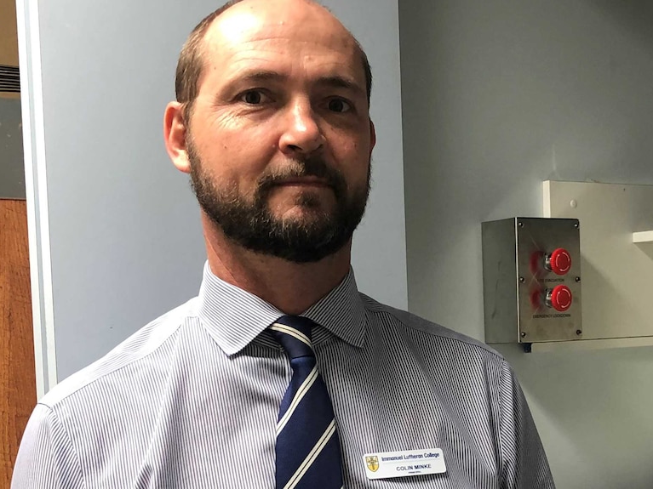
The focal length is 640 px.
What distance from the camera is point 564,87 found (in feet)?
5.12

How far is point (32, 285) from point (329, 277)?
459 millimetres

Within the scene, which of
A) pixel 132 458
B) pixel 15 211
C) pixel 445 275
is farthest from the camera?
pixel 445 275

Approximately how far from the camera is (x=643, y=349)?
162 centimetres

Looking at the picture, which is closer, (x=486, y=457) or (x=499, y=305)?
(x=486, y=457)

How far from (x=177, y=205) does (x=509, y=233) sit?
2.50 ft

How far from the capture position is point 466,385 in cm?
86

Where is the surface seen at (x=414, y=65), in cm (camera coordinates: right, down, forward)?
(19, -40, 141)

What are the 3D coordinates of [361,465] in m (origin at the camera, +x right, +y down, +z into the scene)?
(0.04, 0.26, 0.76)

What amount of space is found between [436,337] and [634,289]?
909 millimetres

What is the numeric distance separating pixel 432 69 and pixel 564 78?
38 centimetres

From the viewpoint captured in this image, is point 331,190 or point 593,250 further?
point 593,250

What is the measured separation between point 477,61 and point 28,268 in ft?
3.44

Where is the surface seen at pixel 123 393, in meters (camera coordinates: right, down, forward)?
(-0.24, 0.18, 0.76)

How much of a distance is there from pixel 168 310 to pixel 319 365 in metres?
0.32

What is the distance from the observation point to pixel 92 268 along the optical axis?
37.6 inches

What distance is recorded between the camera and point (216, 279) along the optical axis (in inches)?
32.3

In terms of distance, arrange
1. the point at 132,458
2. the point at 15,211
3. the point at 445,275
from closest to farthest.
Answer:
the point at 132,458, the point at 15,211, the point at 445,275

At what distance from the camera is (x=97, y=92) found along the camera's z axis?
0.96 m

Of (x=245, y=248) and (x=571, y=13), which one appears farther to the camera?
(x=571, y=13)

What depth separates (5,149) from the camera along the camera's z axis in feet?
4.00

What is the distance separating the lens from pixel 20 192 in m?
1.19

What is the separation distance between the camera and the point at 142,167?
99 centimetres
